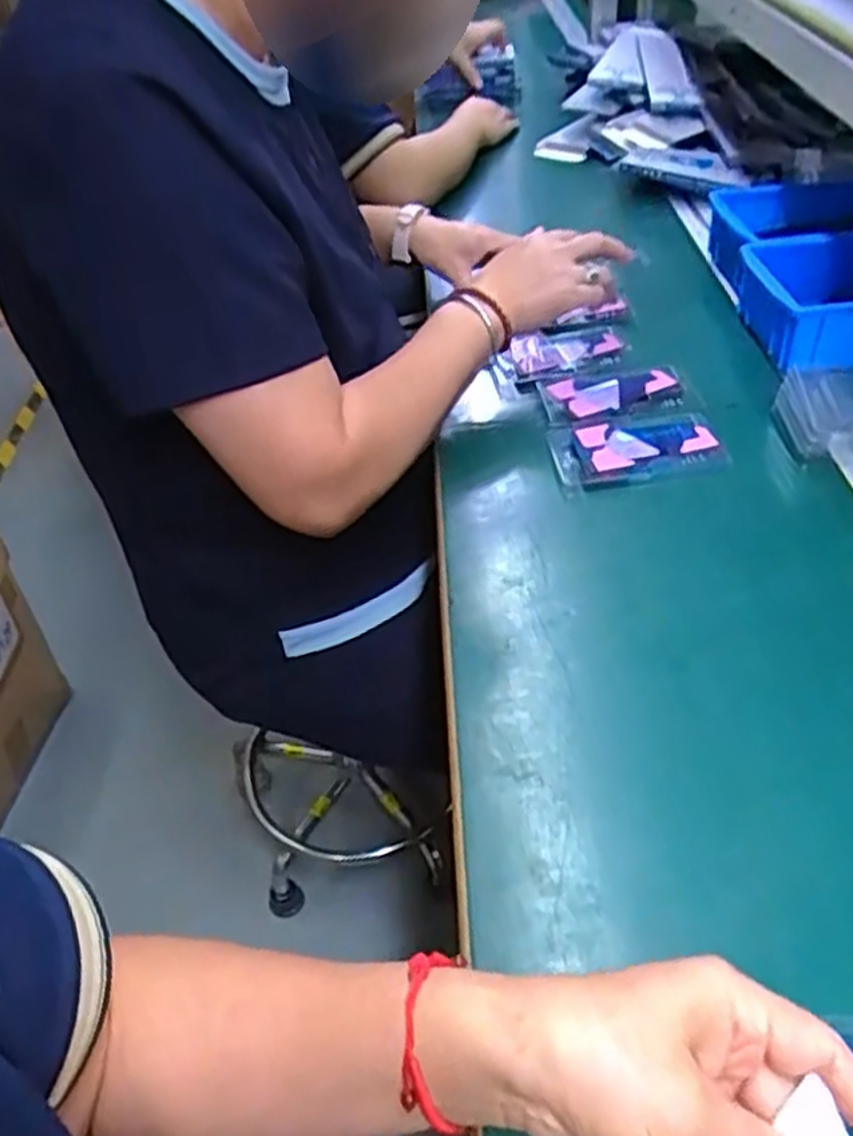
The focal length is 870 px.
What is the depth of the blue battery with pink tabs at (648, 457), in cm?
66.4
